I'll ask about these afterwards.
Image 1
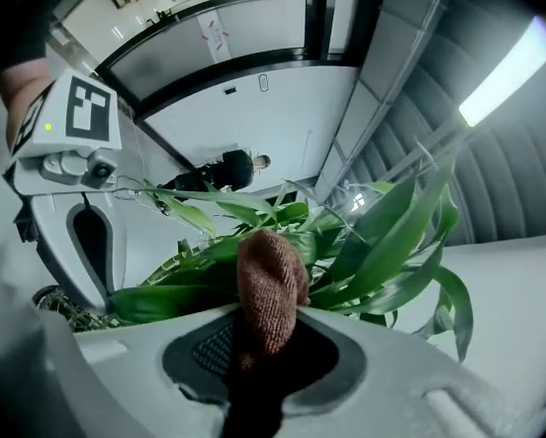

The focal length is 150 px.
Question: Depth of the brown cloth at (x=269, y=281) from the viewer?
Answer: 0.08 m.

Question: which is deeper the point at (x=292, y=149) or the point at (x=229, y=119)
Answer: The point at (x=292, y=149) is farther.

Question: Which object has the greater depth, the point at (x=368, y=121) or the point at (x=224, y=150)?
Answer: I'd go with the point at (x=224, y=150).

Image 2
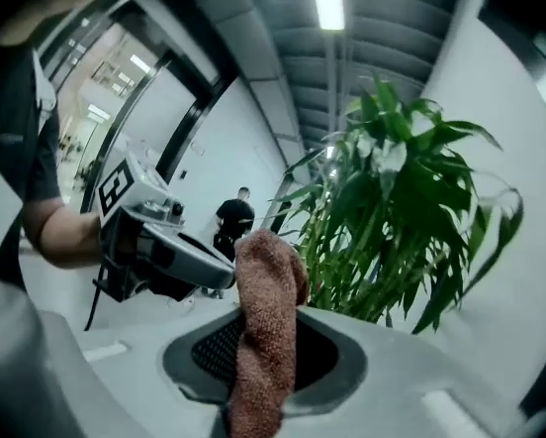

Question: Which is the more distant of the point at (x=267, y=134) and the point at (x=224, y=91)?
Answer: The point at (x=267, y=134).

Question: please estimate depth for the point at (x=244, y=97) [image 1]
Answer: Estimated at 1.78 m.

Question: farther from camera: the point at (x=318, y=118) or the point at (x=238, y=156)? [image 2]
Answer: The point at (x=238, y=156) is the more distant one.

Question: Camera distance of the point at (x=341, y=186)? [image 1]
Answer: It's 3.48 m away.

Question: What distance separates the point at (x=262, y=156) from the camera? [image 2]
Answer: Somewhere near 3.51 m.

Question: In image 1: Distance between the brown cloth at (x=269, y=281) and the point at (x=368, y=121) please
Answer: About 2.39 m.

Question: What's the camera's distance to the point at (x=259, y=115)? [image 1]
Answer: The depth is 2.16 m.

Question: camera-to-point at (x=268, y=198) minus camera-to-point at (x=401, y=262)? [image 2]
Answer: Around 4.38 m deeper.

